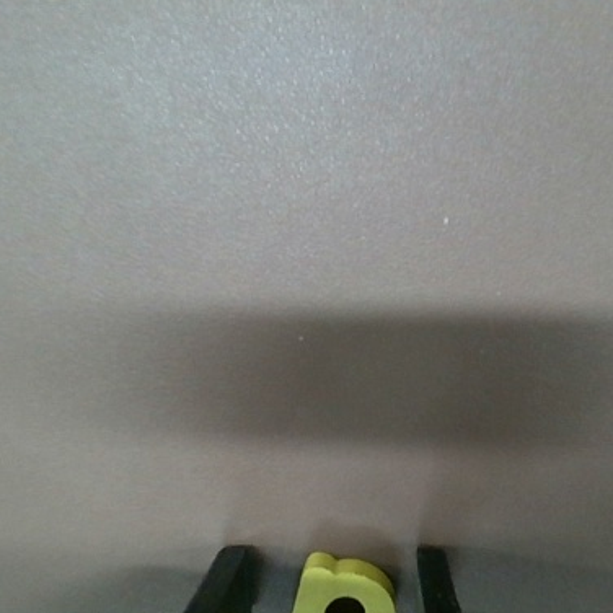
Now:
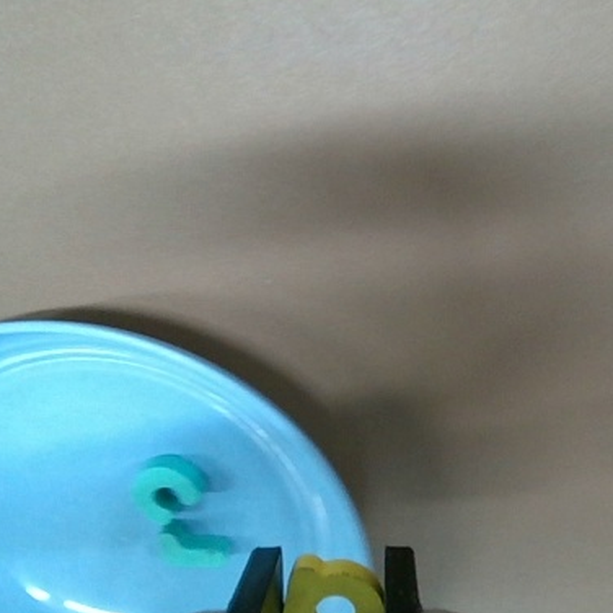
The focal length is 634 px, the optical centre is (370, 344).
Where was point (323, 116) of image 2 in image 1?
out of view
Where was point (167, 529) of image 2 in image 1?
out of view
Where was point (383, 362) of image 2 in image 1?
out of view
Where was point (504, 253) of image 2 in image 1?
out of view
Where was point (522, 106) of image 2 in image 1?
out of view
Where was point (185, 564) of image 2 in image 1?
out of view
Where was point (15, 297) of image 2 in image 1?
out of view
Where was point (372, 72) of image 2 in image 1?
out of view
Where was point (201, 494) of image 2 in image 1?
out of view
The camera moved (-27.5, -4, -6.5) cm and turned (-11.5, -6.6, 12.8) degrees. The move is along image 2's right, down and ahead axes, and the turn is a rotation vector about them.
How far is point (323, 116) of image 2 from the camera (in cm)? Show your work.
Match in image 1: out of view, so can't triangulate
Depth by eye ≈ 18.7 cm
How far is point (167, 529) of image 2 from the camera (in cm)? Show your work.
Match in image 1: out of view, so can't triangulate
Depth by eye ≈ 23.5 cm
